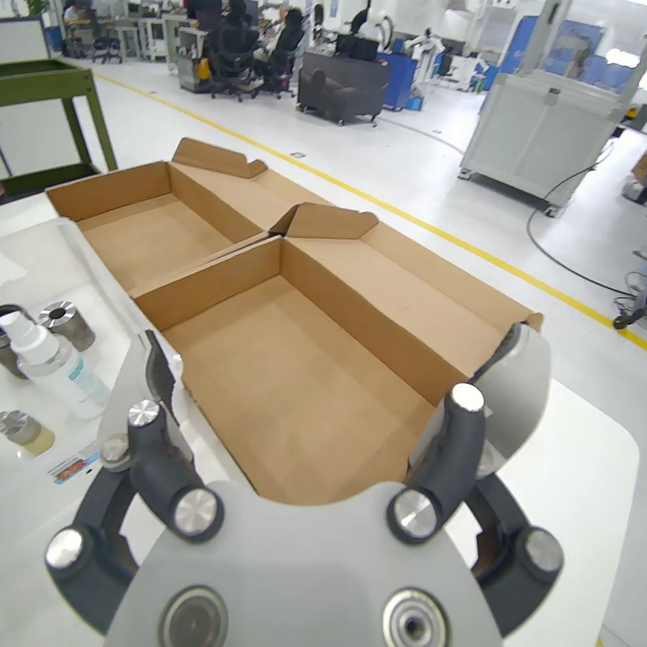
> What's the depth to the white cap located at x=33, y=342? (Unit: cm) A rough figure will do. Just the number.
22
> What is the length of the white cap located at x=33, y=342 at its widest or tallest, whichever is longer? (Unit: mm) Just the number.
45
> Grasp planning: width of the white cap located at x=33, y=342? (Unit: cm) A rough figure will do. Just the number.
3
